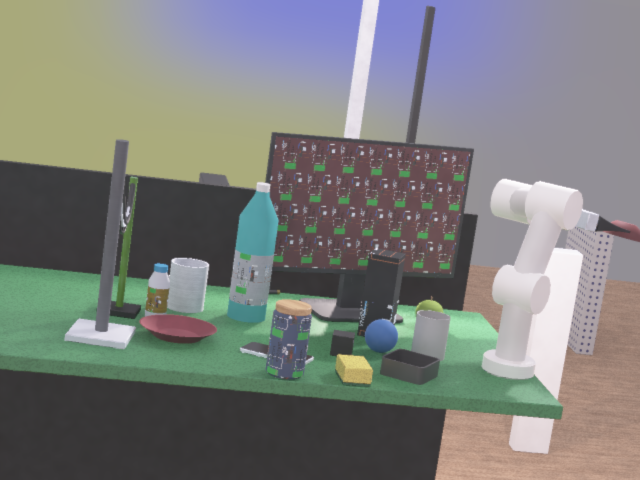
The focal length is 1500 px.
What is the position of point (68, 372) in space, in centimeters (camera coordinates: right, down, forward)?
(-49.1, 25.8, 291.8)

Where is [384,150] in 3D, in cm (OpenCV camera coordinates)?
(15.2, -21.0, 351.5)

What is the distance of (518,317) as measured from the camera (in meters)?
3.208

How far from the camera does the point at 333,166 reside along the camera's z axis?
3.474 meters

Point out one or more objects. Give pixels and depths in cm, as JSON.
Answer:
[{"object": "ball", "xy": [381, 336], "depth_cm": 323.8}, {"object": "tray", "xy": [410, 366], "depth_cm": 308.1}]

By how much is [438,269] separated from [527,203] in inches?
18.00

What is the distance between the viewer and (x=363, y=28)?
646.5 centimetres

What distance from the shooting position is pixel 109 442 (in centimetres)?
393.3

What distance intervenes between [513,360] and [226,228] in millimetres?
950

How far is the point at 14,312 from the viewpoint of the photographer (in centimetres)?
319.1

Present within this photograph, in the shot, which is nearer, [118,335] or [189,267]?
[118,335]

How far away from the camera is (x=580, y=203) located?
3254 mm

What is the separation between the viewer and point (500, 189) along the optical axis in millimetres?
3431

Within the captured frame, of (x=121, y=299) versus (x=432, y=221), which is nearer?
(x=121, y=299)

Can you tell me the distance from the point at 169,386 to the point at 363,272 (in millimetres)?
681

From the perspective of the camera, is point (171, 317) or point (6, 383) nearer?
point (171, 317)

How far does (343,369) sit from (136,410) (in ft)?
3.514

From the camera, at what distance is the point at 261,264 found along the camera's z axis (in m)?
3.351
